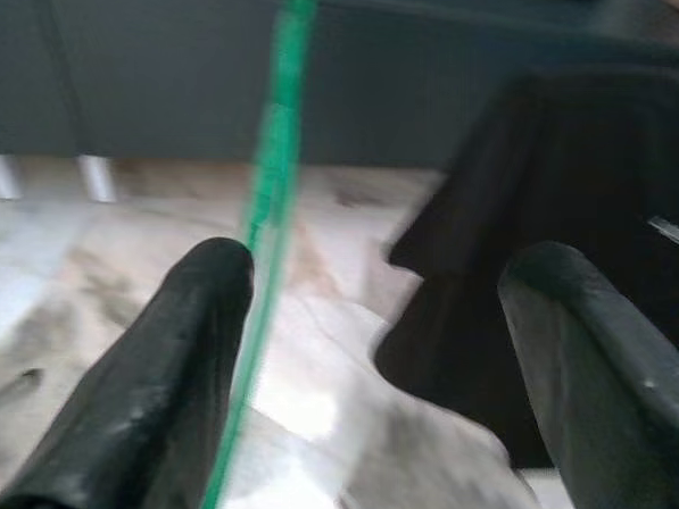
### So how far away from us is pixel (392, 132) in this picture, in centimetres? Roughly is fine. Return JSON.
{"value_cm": 88}

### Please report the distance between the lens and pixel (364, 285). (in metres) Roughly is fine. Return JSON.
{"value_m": 1.03}

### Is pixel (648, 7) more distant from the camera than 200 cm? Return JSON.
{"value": false}

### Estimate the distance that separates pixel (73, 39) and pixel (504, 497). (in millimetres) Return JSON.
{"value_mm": 1016}

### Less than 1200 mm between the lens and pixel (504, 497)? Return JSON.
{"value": true}

